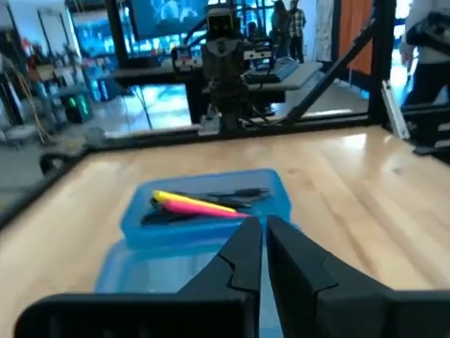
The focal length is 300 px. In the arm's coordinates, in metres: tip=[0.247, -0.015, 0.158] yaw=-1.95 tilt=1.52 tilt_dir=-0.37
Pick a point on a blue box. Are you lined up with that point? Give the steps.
Blue box: at (202, 229)
Spot straight below the gripper: below the picture
Offset right in the picture ≈ -0.060 m
Offset up in the picture ≈ 0.218 m
Picture right, in the arm's axes = (cos(yaw), sin(yaw)) = (cos(-1.95), sin(-1.95)) = (-0.370, -0.929)
Picture up, in the arm's axes = (-sin(yaw), cos(yaw)) = (0.929, -0.370)
Move = offset right × picture right + offset up × picture up = -0.060 × (-0.370, -0.929) + 0.218 × (0.929, -0.370) = (0.225, -0.025) m
New position = tip + move = (0.247, -0.015) + (0.225, -0.025) = (0.472, -0.040) m
Length of the move = √(0.225² + (-0.025)²) = 0.226 m
Lined up (within 0.02 m)? 0.226 ≥ 0.02, so no
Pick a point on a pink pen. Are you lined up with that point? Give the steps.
Pink pen: at (177, 207)
Spot straight below the gripper: below the picture
Offset right in the picture ≈ -0.105 m
Offset up in the picture ≈ 0.292 m
Picture right, in the arm's axes = (cos(yaw), sin(yaw)) = (cos(-1.95), sin(-1.95)) = (-0.370, -0.929)
Picture up, in the arm's axes = (-sin(yaw), cos(yaw)) = (0.929, -0.370)
Move = offset right × picture right + offset up × picture up = -0.105 × (-0.370, -0.929) + 0.292 × (0.929, -0.370) = (0.310, -0.010) m
New position = tip + move = (0.247, -0.015) + (0.310, -0.010) = (0.557, -0.025) m
Length of the move = √(0.310² + (-0.010)²) = 0.310 m
Lined up (within 0.02 m)? 0.310 ≥ 0.02, so no
